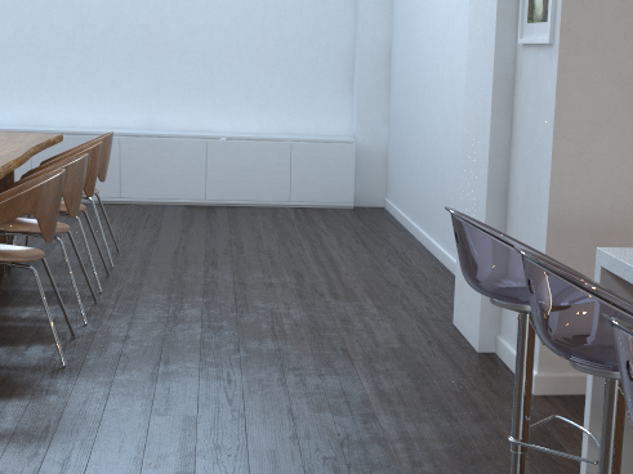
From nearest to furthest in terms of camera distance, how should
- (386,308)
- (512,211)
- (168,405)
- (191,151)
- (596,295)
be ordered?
(596,295)
(168,405)
(512,211)
(386,308)
(191,151)

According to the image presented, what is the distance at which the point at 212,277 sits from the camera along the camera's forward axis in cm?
715

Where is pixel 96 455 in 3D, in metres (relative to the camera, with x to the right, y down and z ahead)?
(-0.75, 0.75, 4.03)

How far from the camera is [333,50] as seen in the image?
35.0ft

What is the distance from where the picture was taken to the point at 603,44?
15.1 feet

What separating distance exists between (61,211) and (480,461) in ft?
11.3

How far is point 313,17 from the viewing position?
417 inches

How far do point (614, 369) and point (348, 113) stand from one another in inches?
339

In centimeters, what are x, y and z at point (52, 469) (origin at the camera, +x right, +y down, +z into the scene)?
(-87, 77, 389)

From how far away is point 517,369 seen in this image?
307 cm

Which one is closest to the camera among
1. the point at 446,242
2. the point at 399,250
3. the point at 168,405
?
the point at 168,405

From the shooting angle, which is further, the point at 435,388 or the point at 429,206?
the point at 429,206

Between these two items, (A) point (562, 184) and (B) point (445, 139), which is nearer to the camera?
(A) point (562, 184)

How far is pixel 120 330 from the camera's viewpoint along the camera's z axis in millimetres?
5781

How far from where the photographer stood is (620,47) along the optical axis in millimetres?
4607

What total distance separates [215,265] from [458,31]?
7.24 feet

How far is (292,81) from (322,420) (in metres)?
6.60

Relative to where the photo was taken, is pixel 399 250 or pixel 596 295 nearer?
pixel 596 295

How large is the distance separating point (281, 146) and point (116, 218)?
1.69 m

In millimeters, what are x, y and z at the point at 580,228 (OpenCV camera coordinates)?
(1108, -36, 4720)

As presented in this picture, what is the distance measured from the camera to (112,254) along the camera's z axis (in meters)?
7.84

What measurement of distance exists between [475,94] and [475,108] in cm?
7

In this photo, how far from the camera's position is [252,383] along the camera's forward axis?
16.1ft
